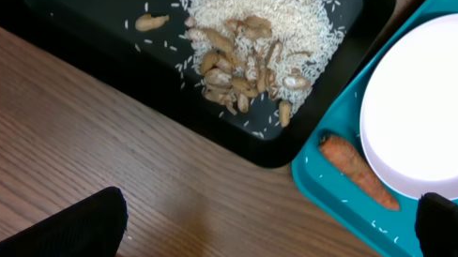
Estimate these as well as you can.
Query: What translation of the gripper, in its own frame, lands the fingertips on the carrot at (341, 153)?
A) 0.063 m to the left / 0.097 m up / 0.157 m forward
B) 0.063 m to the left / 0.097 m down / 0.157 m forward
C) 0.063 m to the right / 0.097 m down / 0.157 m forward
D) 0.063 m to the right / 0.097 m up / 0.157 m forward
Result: C
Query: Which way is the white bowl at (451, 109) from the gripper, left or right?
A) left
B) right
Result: B
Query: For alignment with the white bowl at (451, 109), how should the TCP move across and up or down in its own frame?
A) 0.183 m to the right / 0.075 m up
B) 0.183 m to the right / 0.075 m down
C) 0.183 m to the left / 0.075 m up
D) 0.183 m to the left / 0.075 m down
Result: B
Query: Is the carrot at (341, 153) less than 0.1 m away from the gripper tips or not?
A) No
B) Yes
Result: A
